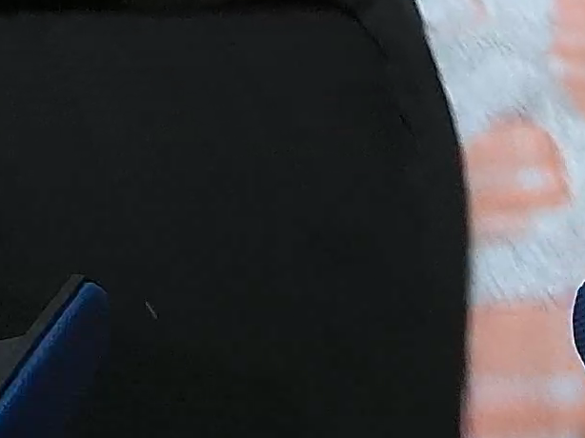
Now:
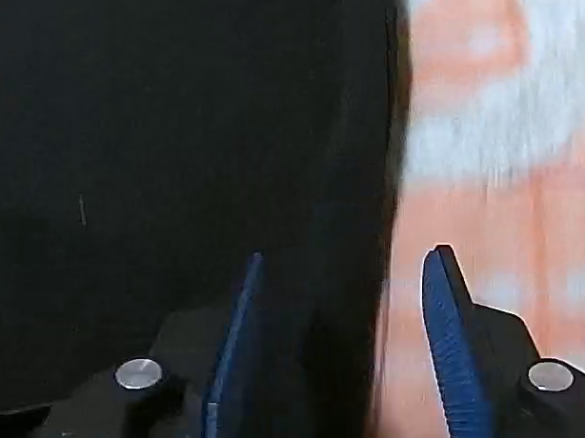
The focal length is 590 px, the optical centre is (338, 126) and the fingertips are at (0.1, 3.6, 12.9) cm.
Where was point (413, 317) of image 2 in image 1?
[488, 411]
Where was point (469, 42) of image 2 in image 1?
[518, 177]
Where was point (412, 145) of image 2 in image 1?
[477, 264]
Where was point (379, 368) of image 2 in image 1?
out of view
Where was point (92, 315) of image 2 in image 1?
[168, 412]
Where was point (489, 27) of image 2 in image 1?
[534, 165]
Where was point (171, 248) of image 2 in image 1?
[247, 355]
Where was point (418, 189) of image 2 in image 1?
[488, 302]
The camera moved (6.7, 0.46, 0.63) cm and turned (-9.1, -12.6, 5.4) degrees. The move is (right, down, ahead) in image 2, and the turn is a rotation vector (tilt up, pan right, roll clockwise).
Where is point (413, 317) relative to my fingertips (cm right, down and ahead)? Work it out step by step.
Same point in image 1: (488, 411)
Lens distortion: too large to triangulate
Depth by eye ≈ 14.4 cm
Right of the camera ≈ 1.9 cm
Down from the camera ≈ 4.9 cm
Offset = (right, down, depth) − fingertips = (1.9, 4.9, 14.4) − (0.1, 3.6, 12.9) = (1.8, 1.3, 1.5) cm
Between the fingers? maybe
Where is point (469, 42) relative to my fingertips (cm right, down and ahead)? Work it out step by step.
Same point in image 1: (518, 177)
Lens distortion: small
Without the rotation = (518, 177) rotated by (9.1, 12.6, -5.4) degrees = (673, 58)
Disparity in x = 673 − 469 = 204 px
Pixels from centre = 673 − 338 = 335 px
Depth = (focal length × move right − pixels from centre × move ahead) ÷ disparity = (590 × 6.7 − 335 × 0.63) ÷ 204 = (3953 − 211.05) ÷ 204 = 3741.95 ÷ 204 = 18.3 cm
Right of the camera ≈ 4.2 cm
Down from the camera ≈ -2.7 cm
Offset = (right, down, depth) − fingertips = (4.2, -2.7, 18.3) − (0.1, 3.6, 12.9) = (4.1, -6.3, 5.4) cm
Between the fingers? no
